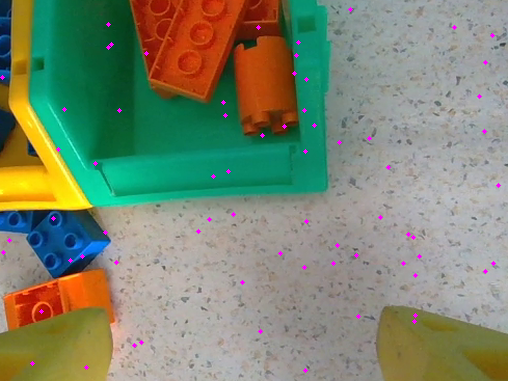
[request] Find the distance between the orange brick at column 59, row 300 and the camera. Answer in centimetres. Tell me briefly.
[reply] 21.6 centimetres or so.
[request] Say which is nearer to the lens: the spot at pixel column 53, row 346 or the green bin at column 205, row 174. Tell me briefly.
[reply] The spot at pixel column 53, row 346 is in front.
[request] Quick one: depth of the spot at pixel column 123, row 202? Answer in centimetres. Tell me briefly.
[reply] The camera is 20.3 centimetres from the spot at pixel column 123, row 202.
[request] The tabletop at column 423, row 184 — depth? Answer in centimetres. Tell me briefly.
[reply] It's 20.8 centimetres away.
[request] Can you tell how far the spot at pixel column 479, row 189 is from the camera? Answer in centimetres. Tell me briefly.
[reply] Approximately 20.3 centimetres.
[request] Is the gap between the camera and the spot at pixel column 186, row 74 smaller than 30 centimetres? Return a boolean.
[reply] true
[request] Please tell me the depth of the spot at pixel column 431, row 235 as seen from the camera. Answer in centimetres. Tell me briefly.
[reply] The depth is 20.4 centimetres.
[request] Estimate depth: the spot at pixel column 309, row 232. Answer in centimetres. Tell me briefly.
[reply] It's 21.6 centimetres away.
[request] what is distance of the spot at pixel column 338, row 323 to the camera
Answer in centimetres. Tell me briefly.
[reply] About 20.8 centimetres from the camera.
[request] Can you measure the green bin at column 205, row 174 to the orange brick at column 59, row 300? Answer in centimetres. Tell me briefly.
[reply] Just about 11.0 centimetres.
